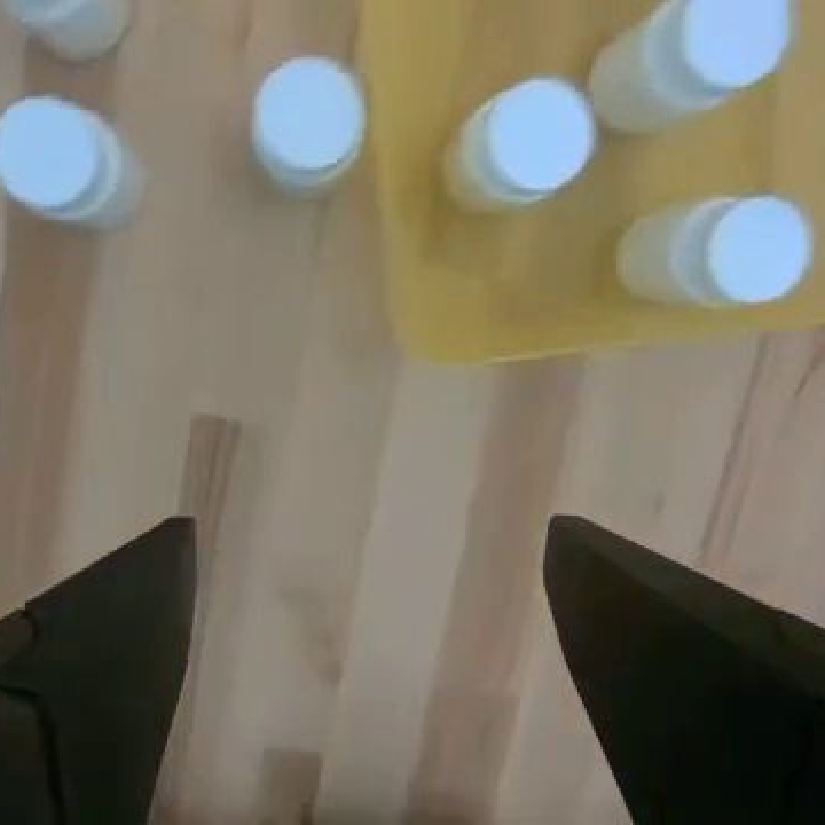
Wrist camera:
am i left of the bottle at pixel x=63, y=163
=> no
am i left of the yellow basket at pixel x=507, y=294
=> yes
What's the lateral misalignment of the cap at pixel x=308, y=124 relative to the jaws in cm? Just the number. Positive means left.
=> 1.0
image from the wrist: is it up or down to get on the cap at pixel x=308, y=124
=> up
